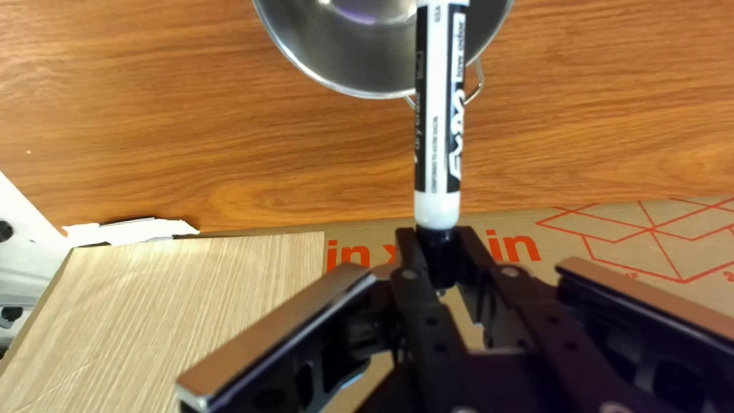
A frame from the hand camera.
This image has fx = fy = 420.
Q1. Could you figure out which of point [241, 85] and point [413, 354] is farther away?
A1. point [241, 85]

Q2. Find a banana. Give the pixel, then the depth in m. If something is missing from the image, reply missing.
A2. missing

Q3. Range to the marker located at [438, 115]? If something is missing from the image, reply missing.
A3. 0.15 metres

